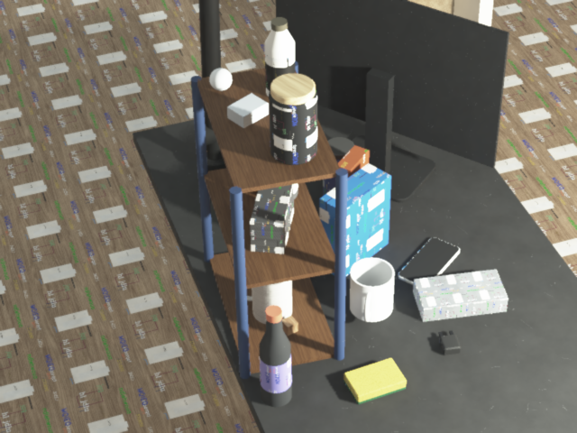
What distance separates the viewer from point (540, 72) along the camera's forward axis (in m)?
4.82

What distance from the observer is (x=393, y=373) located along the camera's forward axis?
2671 millimetres

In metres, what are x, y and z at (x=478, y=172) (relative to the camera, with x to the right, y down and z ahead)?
(0.440, -0.101, 3.177)

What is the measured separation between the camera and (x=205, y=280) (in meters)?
2.91

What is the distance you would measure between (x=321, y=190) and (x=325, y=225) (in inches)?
11.64

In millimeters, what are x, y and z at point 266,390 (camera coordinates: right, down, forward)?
(-42, 332, 2620)

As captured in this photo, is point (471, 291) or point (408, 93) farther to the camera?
point (408, 93)

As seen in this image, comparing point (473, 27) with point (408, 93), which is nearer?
point (473, 27)

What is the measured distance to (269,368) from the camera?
8.449 feet

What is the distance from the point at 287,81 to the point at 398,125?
0.73m

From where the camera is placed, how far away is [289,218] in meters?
2.66

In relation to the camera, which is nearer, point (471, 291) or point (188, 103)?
point (471, 291)

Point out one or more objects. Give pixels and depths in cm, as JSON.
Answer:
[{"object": "phone", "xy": [429, 261], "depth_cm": 293.9}]

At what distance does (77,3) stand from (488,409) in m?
3.08

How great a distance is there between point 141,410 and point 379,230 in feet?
3.45

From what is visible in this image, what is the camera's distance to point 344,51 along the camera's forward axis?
3.04 metres

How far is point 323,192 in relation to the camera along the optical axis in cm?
310.0

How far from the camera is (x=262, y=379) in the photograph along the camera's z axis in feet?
8.56
